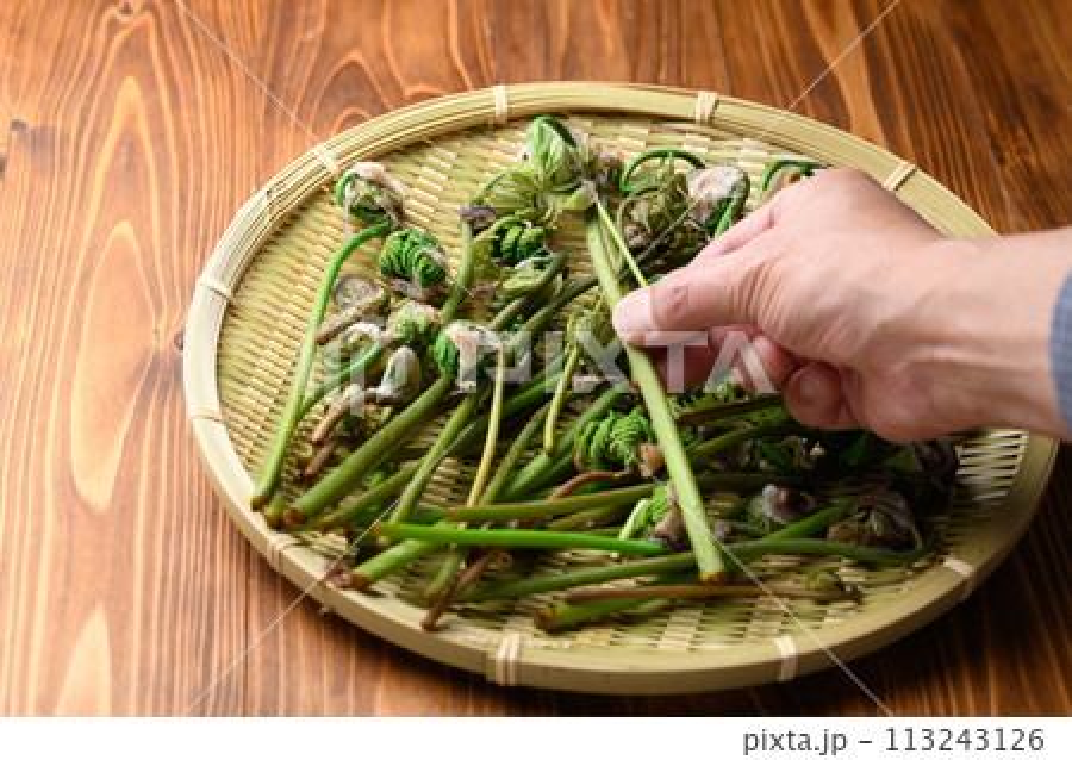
Where along the depth axis is the green stem seen at 677,563, counting from the camera? Roughly is fine.
71cm

How far away from the viewer does the spot at 739,601 sit? Roughly is fine.
71cm

Could you tell me how far apart the spot at 537,3 and the green stem seen at 677,563 really are? Roughly is fine.
39cm

depth from camera for the spot at 537,3
Roughly is fine.
98cm

How far away from the viewer does the spot at 496,341 sit? Roughly is fine.
75cm

